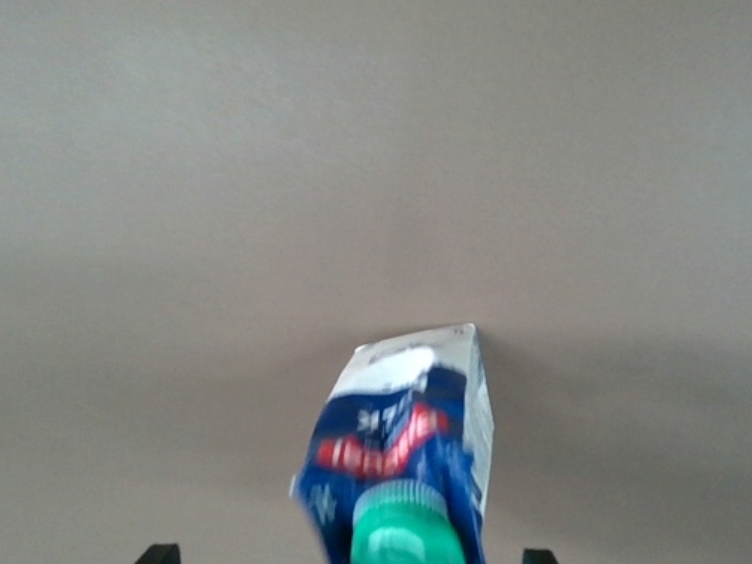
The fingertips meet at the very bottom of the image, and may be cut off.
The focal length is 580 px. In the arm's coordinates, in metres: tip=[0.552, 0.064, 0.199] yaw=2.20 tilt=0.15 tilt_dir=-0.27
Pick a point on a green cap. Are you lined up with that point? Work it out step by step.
Green cap: pixel (407, 545)
Going straight down, the gripper lands at: (359, 555)
Error right in the image ~ 0.014 m
Error up in the image ~ 0.004 m
Image right, in the arm's axes = (cos(yaw), sin(yaw)) = (cos(2.20), sin(2.20)) = (-0.589, 0.808)
Image up, in the arm's axes = (-sin(yaw), cos(yaw)) = (-0.808, -0.589)
Move = error right * image right + error up * image up = 0.014 * (-0.589, 0.808) + 0.004 * (-0.808, -0.589) = (-0.011, 0.009) m
Target = tip + move = (0.552, 0.064) + (-0.011, 0.009) = (0.541, 0.073) m
Distance to move = sqrt((-0.011)**2 + 0.009**2) = 0.014 m
Lined up (within 0.02 m)? 0.014 < 0.02, so yes
